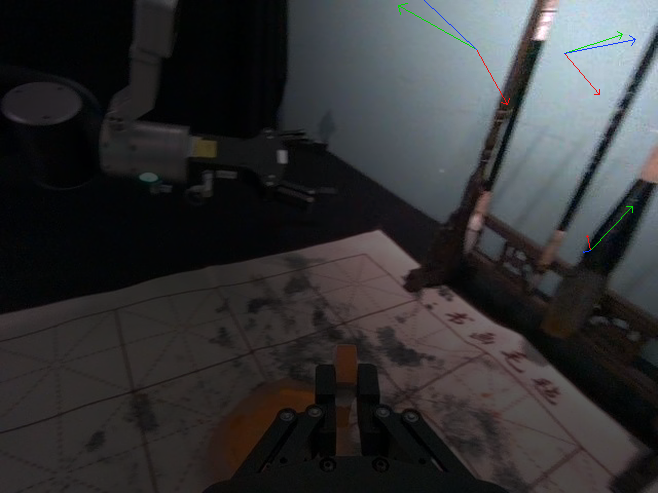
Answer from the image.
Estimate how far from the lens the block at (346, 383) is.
about 14.9 cm

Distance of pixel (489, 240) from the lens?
about 53.1 cm

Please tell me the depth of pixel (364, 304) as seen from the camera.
about 43.8 cm

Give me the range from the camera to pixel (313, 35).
about 85.1 cm

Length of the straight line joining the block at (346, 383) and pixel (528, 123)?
about 45.4 cm

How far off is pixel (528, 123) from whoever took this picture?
about 48.3 cm

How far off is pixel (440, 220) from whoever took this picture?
about 62.3 cm

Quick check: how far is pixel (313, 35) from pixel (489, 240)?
about 59.6 cm

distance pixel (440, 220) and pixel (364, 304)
about 25.1 cm

